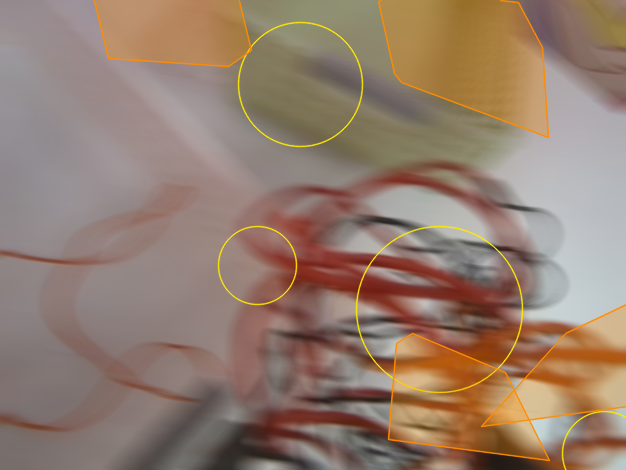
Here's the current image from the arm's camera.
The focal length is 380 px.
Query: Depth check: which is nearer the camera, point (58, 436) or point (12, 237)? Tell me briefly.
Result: Point (58, 436) is closer to the camera.
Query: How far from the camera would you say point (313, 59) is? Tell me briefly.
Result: That's 23.4 cm.
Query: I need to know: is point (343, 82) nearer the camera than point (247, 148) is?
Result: Yes.
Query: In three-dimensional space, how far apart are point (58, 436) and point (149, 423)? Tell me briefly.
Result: approx 3.8 cm
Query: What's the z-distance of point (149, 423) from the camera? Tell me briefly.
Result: Depth: 21.0 cm.
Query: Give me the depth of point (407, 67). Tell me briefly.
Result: Approximately 37.3 cm.
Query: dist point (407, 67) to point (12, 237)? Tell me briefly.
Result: 33.5 cm
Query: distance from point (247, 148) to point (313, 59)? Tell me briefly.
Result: I'd say 8.9 cm.
